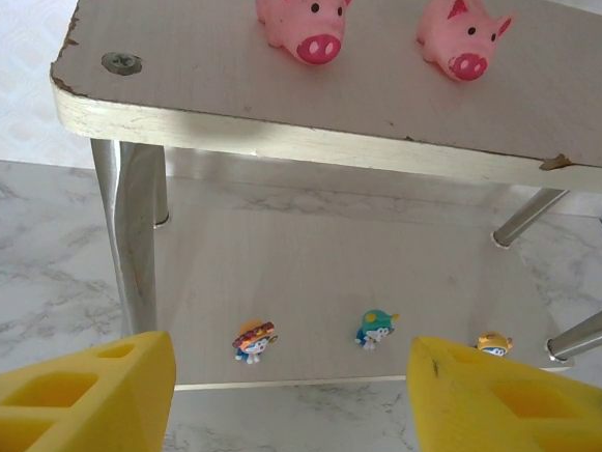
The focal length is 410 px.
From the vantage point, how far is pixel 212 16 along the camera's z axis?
0.163 meters

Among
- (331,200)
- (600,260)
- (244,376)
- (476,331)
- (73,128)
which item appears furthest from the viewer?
(600,260)

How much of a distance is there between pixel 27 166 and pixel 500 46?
0.533 meters

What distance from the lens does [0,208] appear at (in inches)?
17.96

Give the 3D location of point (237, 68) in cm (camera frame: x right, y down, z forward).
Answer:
(-2.3, -5.6, 14.4)

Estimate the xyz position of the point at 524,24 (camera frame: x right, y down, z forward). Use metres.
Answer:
(0.147, -0.133, 0.270)

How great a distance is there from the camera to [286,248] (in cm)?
46.0

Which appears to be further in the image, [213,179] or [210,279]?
[213,179]

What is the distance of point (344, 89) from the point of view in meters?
0.156

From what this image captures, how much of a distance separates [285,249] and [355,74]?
1.010 feet

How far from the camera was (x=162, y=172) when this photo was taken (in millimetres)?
376

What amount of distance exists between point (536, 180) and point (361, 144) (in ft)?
0.284

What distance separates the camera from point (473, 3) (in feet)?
0.576

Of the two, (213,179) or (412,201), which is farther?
(412,201)

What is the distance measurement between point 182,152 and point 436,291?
36.3cm

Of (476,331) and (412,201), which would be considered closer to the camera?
(476,331)

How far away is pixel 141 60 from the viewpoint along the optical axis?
0.132m

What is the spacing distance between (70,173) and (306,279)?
335 mm

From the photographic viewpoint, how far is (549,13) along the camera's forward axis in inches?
11.89

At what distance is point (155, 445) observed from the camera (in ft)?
0.276

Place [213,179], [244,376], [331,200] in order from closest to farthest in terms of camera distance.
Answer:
[244,376], [213,179], [331,200]

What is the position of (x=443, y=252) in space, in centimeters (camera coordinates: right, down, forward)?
(18.4, 3.4, 52.8)

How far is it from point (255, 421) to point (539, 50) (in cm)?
38.6
